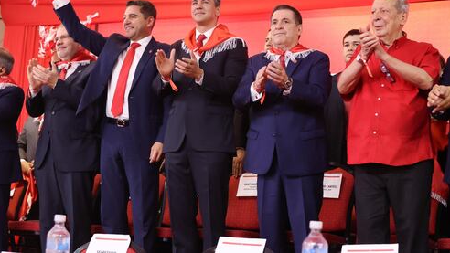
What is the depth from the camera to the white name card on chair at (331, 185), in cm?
417.6
